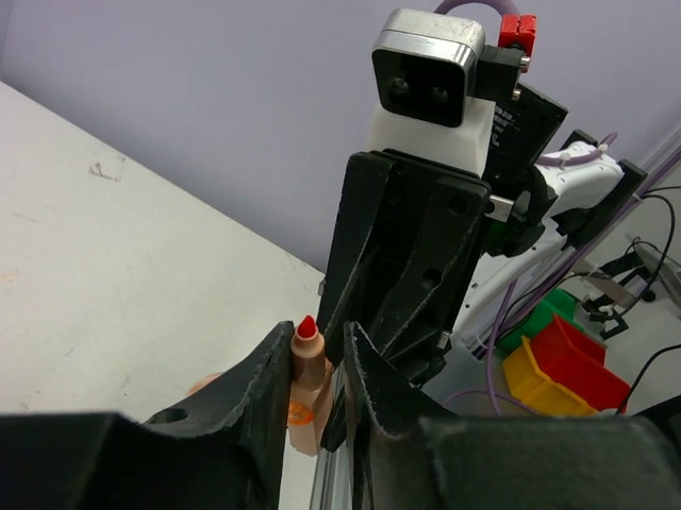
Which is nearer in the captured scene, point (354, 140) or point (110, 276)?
point (110, 276)

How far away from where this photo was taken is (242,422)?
72mm

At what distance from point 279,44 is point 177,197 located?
30.6 cm

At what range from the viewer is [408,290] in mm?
178

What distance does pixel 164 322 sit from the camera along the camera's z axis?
19.03 inches

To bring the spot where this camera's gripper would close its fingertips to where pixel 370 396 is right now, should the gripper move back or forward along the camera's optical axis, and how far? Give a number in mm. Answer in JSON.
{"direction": "back", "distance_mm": 66}

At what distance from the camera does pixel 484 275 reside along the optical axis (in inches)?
20.09

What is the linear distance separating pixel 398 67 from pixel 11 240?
0.484m

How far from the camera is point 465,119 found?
0.607ft

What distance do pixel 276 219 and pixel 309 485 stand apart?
0.502 m

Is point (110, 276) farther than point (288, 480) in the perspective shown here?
Yes

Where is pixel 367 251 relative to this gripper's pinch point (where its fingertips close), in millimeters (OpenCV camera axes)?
(18, -28, 45)

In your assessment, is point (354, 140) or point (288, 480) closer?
point (288, 480)

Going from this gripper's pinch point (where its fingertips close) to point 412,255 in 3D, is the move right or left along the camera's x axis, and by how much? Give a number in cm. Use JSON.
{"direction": "right", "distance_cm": 3.7}

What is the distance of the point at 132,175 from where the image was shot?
0.682 metres

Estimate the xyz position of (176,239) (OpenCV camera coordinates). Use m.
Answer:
(-0.255, -0.028, 0.616)

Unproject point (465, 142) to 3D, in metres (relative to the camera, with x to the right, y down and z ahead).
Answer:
(0.054, -0.052, 0.188)

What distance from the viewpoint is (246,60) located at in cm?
68.8

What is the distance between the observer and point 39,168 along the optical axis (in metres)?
0.567

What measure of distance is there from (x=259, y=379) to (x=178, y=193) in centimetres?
69.6

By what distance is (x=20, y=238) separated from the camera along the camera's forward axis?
0.459 m

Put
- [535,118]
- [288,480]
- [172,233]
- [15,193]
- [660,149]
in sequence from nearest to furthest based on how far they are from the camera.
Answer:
[535,118], [288,480], [15,193], [172,233], [660,149]

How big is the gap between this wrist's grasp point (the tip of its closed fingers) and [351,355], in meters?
0.039

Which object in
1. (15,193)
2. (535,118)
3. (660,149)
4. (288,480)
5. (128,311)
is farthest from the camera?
(660,149)

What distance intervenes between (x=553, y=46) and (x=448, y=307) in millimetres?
624

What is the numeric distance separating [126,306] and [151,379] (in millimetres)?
102

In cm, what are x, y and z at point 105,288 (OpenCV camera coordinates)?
(-27.7, 3.5, 47.3)
